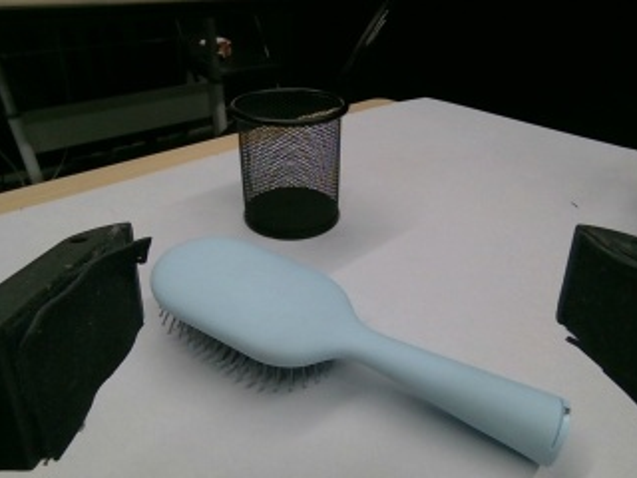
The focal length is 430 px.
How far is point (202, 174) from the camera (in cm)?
45.4
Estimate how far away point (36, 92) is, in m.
1.582
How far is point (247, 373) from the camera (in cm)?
23.7
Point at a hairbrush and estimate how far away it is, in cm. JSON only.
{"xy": [299, 319], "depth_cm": 22.2}
